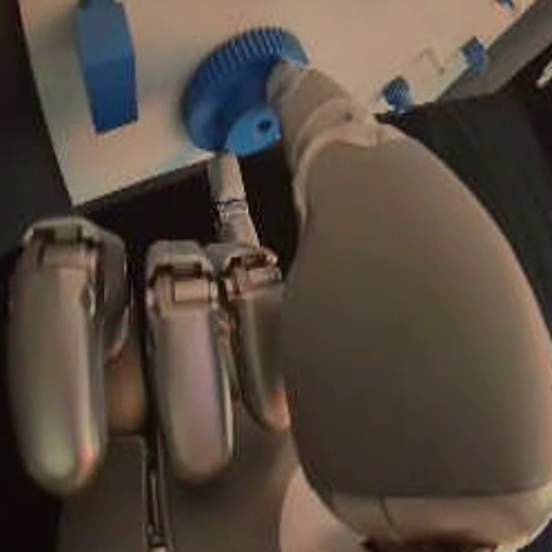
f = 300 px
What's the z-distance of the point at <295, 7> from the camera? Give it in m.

0.093m

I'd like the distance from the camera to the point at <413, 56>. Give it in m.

0.175m

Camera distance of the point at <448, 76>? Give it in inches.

9.9in

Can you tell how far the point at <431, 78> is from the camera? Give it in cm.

23.1cm

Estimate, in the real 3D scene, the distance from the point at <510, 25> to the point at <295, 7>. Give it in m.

0.297m

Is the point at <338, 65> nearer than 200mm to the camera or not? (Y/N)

Y

